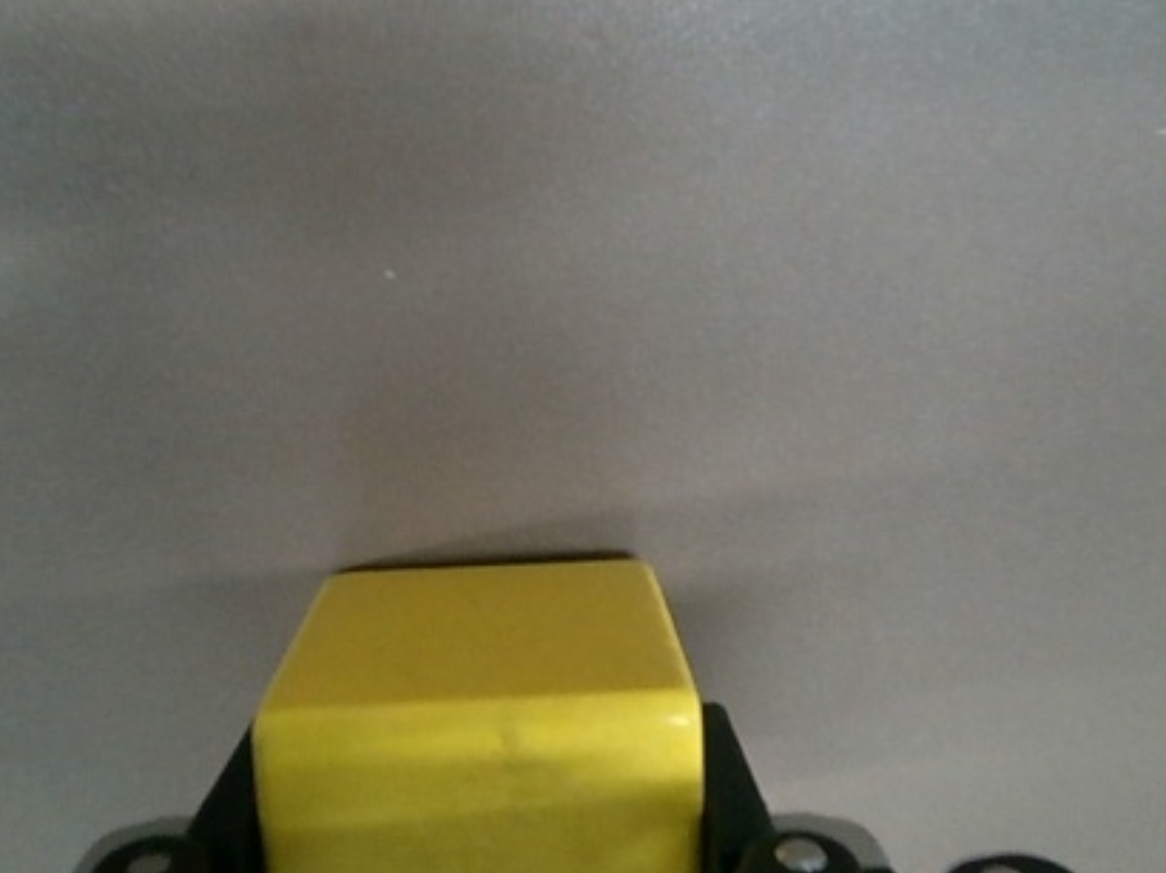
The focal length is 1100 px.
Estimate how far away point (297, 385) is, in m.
0.16
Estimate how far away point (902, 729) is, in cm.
18.7
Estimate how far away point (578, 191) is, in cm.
15.5
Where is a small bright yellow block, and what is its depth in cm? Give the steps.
Position in the image: (482, 789)
Endpoints: (260, 796), (701, 796)
Apparent span = 701 − 260 = 441 px
Real span ≈ 4.8 cm
Depth = focal length × real span / apparent span = 1100 × 4.8 / 441 = 12.0 cm
